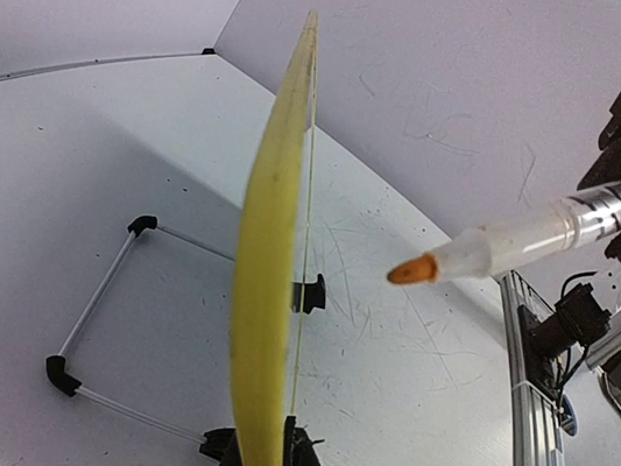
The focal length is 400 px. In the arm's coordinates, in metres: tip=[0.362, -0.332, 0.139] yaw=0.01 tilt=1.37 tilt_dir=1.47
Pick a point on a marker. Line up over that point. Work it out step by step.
Marker: at (485, 251)
Spot straight below the gripper: (273, 441)
Offset right in the picture ≈ -0.004 m
Offset up in the picture ≈ -0.002 m
Picture right, in the arm's axes = (cos(yaw), sin(yaw)) = (cos(0.01), sin(0.01)) = (1.000, 0.010)
Picture up, in the arm's axes = (-sin(yaw), cos(yaw)) = (-0.010, 1.000)
Move = offset right × picture right + offset up × picture up = -0.004 × (1.000, 0.010) + (-0.002) × (-0.010, 1.000) = (-0.004, -0.002) m
Target = tip + move = (0.362, -0.332) + (-0.004, -0.002) = (0.358, -0.334) m
Distance to move = √((-0.004)² + (-0.002)²) = 0.004 m
Lined up before the move (within 0.02 m)? 0.004 < 0.02, so yes
